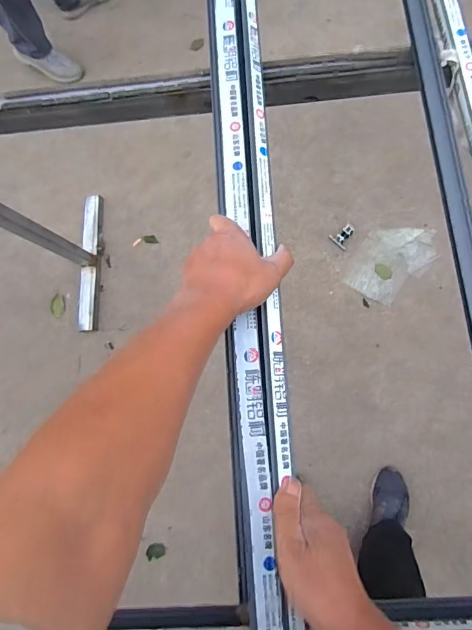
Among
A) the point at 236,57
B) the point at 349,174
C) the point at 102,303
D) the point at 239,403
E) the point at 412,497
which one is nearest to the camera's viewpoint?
the point at 239,403

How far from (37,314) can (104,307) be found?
25.2 cm

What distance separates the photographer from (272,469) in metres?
0.436

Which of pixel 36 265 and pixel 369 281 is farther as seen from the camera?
pixel 36 265

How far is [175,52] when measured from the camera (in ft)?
5.688

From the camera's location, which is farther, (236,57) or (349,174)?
(349,174)

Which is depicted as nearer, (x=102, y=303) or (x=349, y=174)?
(x=349, y=174)

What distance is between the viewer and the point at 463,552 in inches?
46.46

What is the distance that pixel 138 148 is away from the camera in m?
1.558

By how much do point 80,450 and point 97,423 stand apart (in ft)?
0.065

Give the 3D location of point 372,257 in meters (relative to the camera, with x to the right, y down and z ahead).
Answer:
(0.470, -0.197, 1.376)

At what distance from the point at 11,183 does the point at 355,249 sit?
130.0 centimetres

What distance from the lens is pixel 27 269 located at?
157.5cm

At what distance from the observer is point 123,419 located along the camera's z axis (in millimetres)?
283

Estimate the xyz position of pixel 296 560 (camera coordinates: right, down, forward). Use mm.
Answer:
(56, 221, 377)

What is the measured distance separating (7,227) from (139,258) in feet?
1.611

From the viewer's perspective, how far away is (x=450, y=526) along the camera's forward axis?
47.68 inches

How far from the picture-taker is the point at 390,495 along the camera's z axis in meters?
1.190

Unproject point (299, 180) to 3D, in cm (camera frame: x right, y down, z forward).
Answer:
(23.2, -48.0, 144.3)

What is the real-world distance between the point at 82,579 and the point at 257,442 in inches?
9.29

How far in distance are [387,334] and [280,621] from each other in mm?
1072

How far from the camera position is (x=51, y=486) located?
24.0cm

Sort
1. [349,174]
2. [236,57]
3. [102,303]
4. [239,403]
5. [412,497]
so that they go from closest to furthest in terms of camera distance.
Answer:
[239,403]
[236,57]
[412,497]
[349,174]
[102,303]
